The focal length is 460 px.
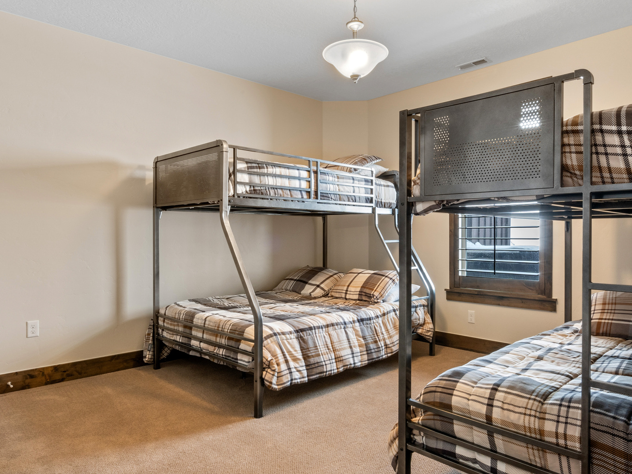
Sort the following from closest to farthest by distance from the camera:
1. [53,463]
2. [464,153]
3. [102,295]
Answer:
[464,153] < [53,463] < [102,295]

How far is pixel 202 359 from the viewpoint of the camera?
3776 mm

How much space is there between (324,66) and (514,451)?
3.34 meters

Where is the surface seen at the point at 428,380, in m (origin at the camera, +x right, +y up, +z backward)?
(0.80, -1.01, -3.20)

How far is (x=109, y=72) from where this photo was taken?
3.50 m

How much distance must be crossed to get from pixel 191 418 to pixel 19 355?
1374 millimetres

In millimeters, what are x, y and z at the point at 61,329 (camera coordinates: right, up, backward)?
(-1777, -650, -3279)

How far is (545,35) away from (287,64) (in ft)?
6.57

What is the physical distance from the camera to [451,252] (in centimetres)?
415

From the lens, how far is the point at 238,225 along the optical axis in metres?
4.28

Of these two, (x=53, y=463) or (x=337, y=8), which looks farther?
(x=337, y=8)

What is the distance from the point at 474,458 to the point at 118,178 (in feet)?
10.2

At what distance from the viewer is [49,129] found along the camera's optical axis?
323 centimetres

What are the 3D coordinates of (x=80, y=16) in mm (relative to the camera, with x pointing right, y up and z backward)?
(-1563, 1470, -3105)

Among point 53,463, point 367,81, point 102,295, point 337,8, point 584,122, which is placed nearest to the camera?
point 584,122

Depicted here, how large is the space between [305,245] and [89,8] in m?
2.78

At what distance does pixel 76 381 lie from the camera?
10.7 feet

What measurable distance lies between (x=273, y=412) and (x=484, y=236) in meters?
2.36

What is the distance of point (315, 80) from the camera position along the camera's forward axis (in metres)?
4.28

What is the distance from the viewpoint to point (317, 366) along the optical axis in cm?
289

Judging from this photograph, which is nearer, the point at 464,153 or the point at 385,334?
the point at 464,153

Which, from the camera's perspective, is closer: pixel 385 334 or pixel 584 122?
pixel 584 122

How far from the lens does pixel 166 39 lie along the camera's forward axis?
11.3 feet
